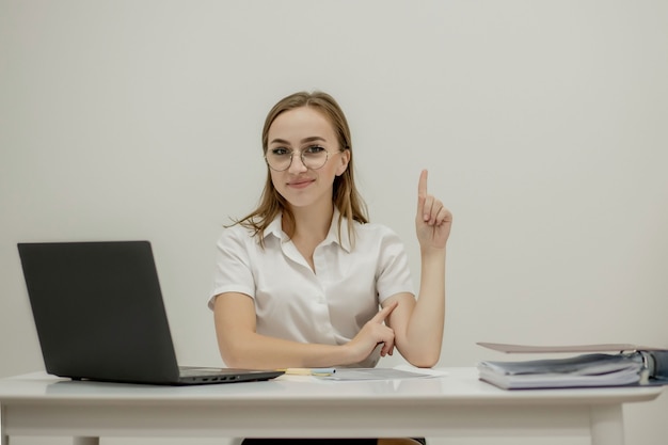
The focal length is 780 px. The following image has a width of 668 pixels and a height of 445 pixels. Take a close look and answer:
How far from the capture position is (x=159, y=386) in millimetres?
1285

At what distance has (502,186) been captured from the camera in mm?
3088

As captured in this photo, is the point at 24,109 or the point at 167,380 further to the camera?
the point at 24,109

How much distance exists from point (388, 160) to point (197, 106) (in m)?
0.82

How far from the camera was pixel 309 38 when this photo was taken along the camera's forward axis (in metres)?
3.19

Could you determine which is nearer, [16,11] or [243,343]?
[243,343]

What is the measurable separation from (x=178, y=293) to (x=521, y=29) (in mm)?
1743

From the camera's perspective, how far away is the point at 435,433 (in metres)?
1.15

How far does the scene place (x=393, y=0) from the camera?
3162 millimetres

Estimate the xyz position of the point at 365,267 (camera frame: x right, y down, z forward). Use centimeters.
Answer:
(9, 12, 212)

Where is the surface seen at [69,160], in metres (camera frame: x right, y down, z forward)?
(-1.11, -0.26, 3.27)

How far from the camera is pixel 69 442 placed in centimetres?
325

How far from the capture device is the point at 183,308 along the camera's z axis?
3168 mm

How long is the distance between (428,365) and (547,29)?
5.81ft

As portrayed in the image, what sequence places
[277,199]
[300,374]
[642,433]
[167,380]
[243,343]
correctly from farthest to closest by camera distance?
[642,433]
[277,199]
[243,343]
[300,374]
[167,380]

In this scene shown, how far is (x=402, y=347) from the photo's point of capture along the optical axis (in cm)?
192

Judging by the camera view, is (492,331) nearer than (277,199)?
No

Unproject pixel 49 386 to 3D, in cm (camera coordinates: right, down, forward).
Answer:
(-48, 28, 132)

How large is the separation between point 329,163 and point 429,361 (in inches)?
23.6

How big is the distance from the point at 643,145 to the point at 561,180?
0.35m

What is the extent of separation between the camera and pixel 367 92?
3.15m

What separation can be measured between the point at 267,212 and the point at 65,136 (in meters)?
1.46

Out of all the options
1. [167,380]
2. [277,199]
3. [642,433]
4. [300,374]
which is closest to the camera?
[167,380]
